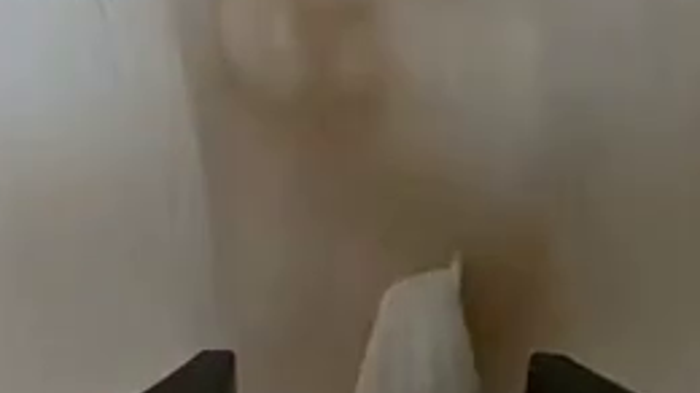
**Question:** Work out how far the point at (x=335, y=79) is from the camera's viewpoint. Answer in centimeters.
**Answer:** That's 11.6 cm.

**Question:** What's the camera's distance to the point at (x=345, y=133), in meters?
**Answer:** It's 0.117 m away.

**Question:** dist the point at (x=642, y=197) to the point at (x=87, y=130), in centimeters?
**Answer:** My estimate is 7.8 cm.

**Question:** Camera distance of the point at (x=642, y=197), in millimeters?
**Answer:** Depth: 129 mm.

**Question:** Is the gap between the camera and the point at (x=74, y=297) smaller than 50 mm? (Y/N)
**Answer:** N

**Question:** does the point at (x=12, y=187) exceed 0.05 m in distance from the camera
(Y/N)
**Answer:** Y

